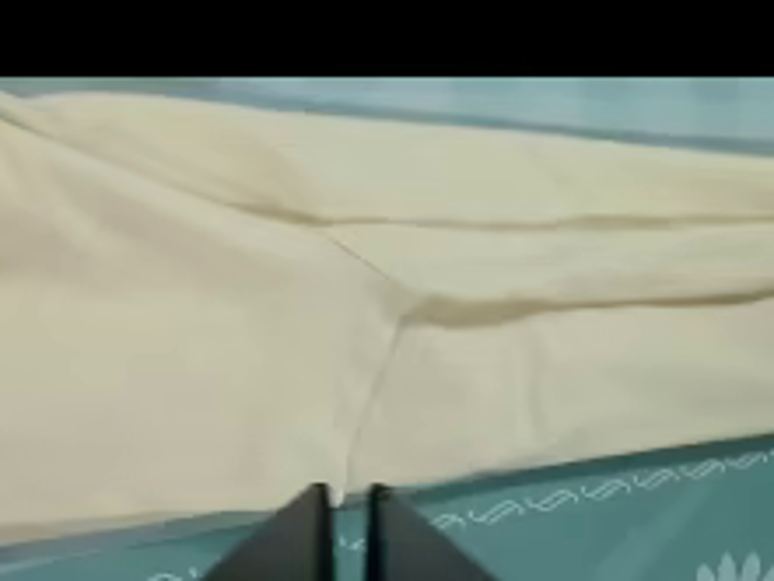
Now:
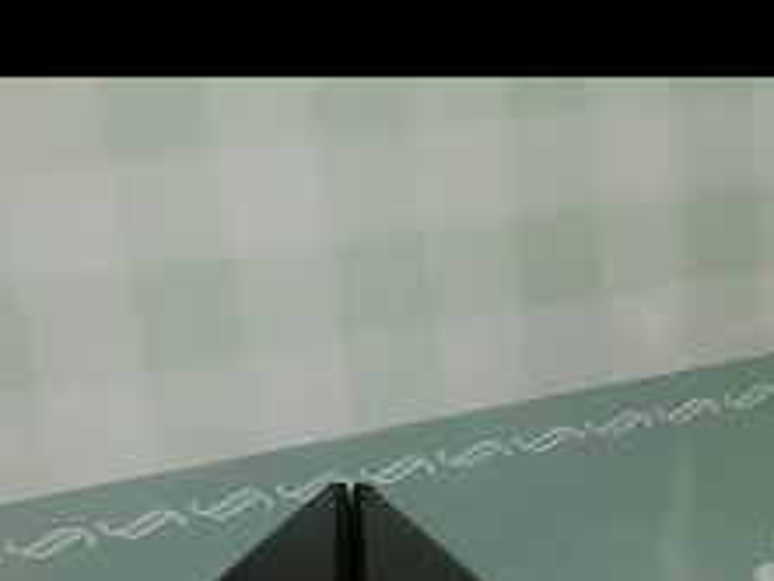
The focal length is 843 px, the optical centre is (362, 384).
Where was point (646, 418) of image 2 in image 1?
[577, 497]
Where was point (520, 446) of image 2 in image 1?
[476, 521]
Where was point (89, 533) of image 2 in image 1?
out of view
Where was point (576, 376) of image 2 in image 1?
[521, 460]
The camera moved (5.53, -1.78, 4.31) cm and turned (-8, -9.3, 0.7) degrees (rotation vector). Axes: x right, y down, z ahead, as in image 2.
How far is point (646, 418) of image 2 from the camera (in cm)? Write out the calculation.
Match in image 1: (577, 497)
Lens distortion: small
Corrected for the turn = (577, 497) rotated by (8, 9.3, -0.7) degrees = (729, 378)
Shift in x = 729 - 646 = 83 px
Pixels from centre = 729 - 362 = 367 px
Depth = (focal length · move right - pixels from centre · move ahead) / shift = (843 · 5.53 - 367 · 4.31) / 83 = (4661.79 - 1581.77) / 83 = 3080.02 / 83 = 37.1 cm
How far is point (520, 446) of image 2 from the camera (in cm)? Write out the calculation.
Match in image 1: (476, 521)
Lens distortion: small
Corrected for the turn = (476, 521) rotated by (8, 9.3, -0.7) degrees = (619, 402)
Shift in x = 619 - 520 = 99 px
Pixels from centre = 619 - 362 = 257 px
Depth = (focal length · move right - pixels from centre · move ahead) / shift = (843 · 5.53 - 257 · 4.31) / 99 = (4661.79 - 1107.67) / 99 = 3554.12 / 99 = 35.9 cm
